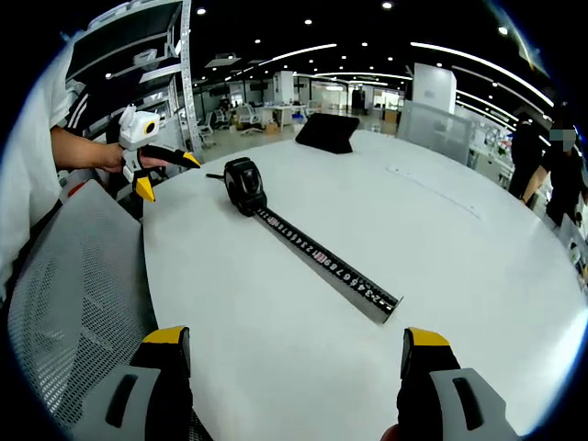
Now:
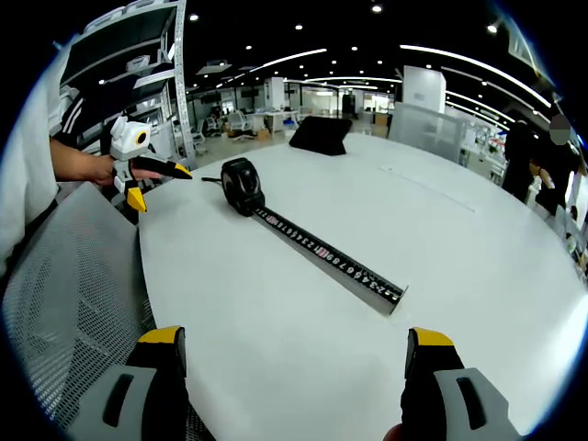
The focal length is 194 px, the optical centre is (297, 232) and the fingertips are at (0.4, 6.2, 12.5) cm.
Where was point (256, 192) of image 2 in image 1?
[258, 192]
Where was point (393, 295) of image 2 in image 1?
[388, 305]
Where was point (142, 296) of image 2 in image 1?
[145, 291]
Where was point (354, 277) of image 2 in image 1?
[350, 285]
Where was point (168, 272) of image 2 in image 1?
[170, 270]
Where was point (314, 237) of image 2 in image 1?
[313, 241]
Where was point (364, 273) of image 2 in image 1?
[360, 280]
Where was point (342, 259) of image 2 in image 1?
[339, 265]
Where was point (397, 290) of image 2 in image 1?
[392, 299]
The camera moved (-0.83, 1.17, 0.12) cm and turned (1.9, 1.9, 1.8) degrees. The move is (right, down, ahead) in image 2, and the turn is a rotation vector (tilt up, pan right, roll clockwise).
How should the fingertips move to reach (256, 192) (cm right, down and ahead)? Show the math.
In image 1: (258, 192)
Lens distortion: small
Without the rotation = (258, 192) rotated by (-1.9, -1.9, -1.8) degrees = (250, 200)
Shift in y = 200 - 192 = 8 px, too small to triangulate
Estimated depth ≈ 28.7 cm
Right of the camera ≈ -6.2 cm
Down from the camera ≈ -6.2 cm
From the fingertips = (right, down, depth) - fingertips = (-6.2, -6.2, 28.7) - (0.4, 6.2, 12.5) = (-6.6, -12.4, 16.2) cm
Between the fingers? no
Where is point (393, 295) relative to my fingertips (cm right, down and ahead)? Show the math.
In image 1: (388, 305)
Lens distortion: too large to triangulate
Estimated depth ≈ 16.1 cm
Right of the camera ≈ 9.1 cm
Down from the camera ≈ 5.9 cm
From the fingertips = (right, down, depth) - fingertips = (9.1, 5.9, 16.1) - (0.4, 6.2, 12.5) = (8.7, -0.3, 3.6) cm
Between the fingers? no
